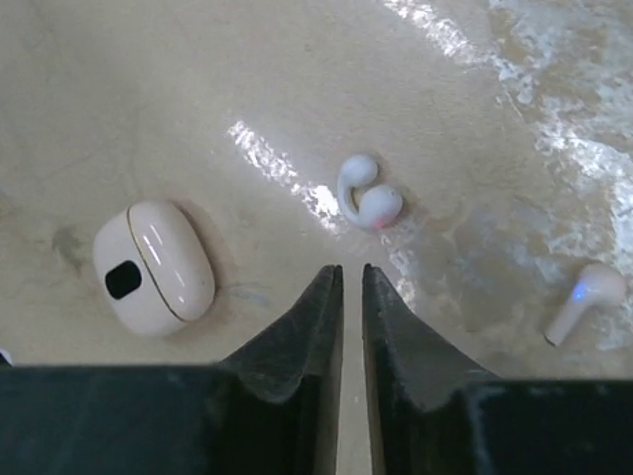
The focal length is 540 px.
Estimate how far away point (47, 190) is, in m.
0.25
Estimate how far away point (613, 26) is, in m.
0.18
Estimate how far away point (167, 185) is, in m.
0.23
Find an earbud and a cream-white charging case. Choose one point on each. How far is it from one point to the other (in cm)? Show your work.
Earbud: at (380, 207), depth: about 19.7 cm
Cream-white charging case: at (150, 259), depth: about 21.0 cm
Offset in the image plane: about 9.1 cm
Depth offset = 21.0 - 19.7 = 1.3 cm
Straight-line distance = sqrt(offset in the image plane^2 + depth offset^2) = sqrt(9.1^2 + 1.3^2) = 9.2 cm
